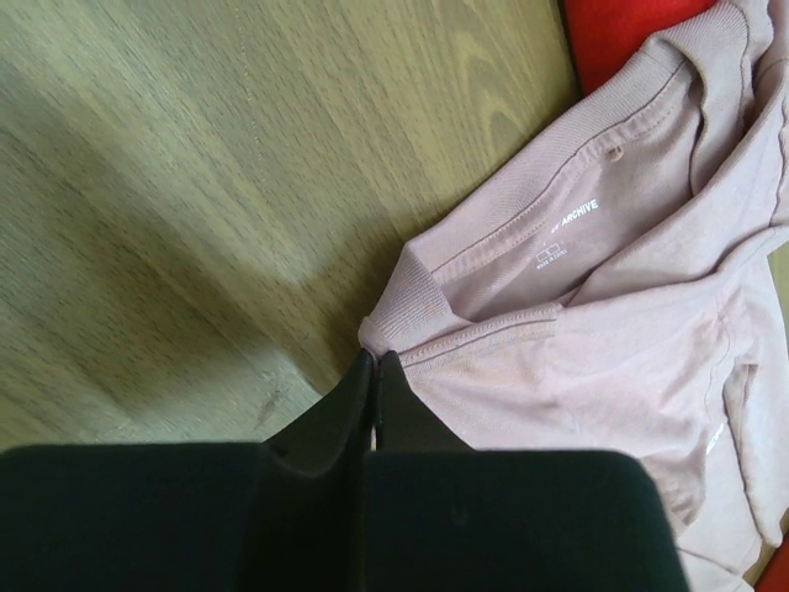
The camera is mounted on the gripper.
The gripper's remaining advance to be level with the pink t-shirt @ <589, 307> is 5 cm.
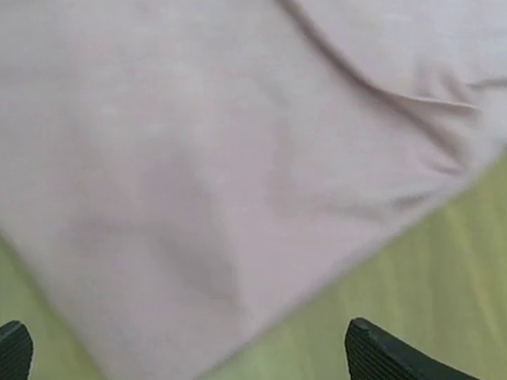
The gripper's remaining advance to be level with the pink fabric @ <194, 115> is 13 cm.
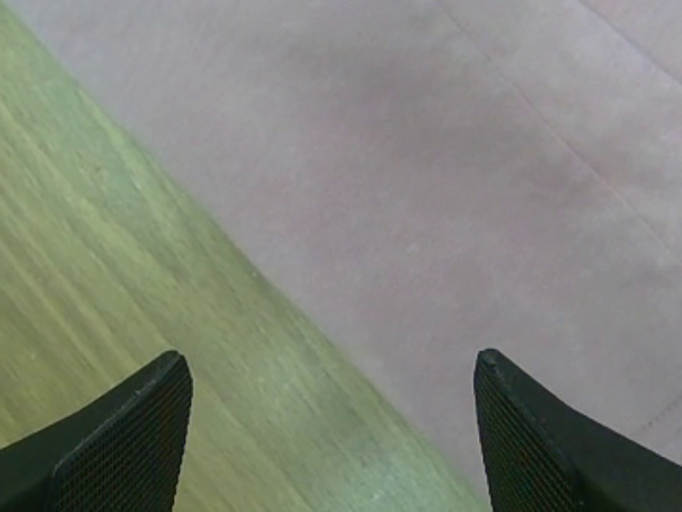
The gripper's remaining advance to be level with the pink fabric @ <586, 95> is 8 cm.
